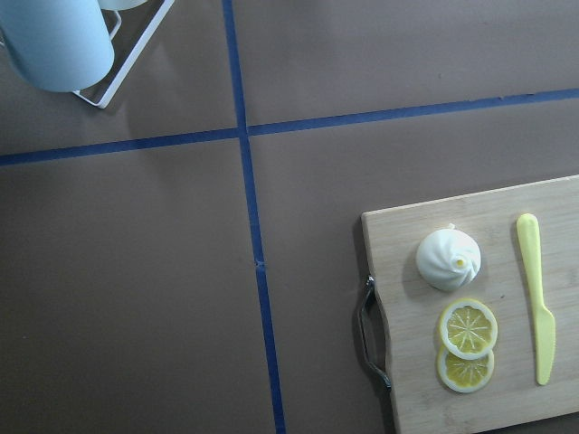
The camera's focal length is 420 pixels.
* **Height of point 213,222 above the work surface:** 0.00 m
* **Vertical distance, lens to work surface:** 0.43 m
